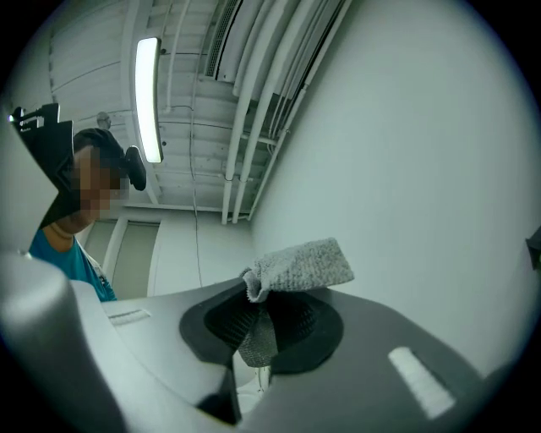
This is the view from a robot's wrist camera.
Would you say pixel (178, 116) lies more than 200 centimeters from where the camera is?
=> no
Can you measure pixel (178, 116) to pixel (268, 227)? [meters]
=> around 1.623 meters
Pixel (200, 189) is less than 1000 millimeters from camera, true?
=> no
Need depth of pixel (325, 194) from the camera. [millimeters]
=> around 713 millimeters
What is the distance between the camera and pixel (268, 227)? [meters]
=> around 1.492 meters
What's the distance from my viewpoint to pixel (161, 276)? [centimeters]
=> around 132.6 centimeters
